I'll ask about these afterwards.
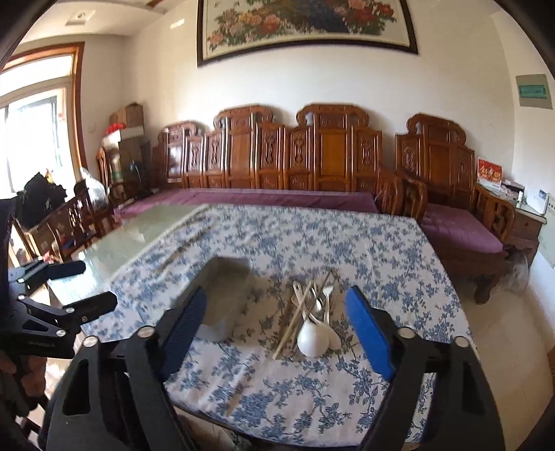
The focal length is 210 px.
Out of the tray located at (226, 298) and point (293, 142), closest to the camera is the tray located at (226, 298).
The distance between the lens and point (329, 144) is one hundred thirty-eight centimetres.
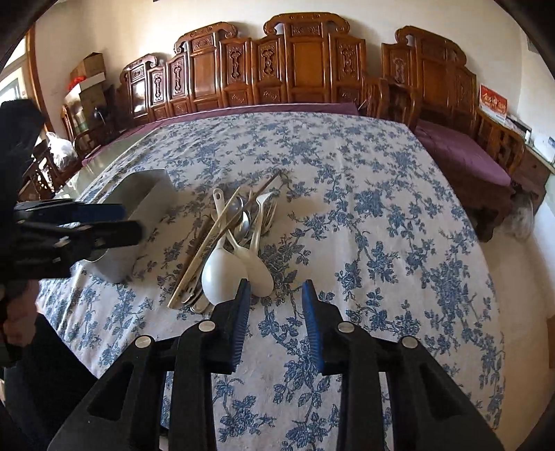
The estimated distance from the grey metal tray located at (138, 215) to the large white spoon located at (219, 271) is seventeen centimetres.
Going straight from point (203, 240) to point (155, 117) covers one hundred seventy-three centimetres.
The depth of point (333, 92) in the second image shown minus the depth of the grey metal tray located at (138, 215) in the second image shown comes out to seventy-eight centimetres.
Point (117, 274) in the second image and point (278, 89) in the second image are one hundred thirty-two centimetres apart.
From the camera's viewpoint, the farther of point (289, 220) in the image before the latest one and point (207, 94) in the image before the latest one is point (207, 94) in the image before the latest one.
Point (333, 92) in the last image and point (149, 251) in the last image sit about one hundred twenty-eight centimetres from each other.
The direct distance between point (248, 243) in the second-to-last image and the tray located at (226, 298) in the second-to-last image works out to twenty-five centimetres.
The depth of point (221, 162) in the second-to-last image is one hundred sixty-seven centimetres.
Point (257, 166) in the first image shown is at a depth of one hundred fifty-eight centimetres.
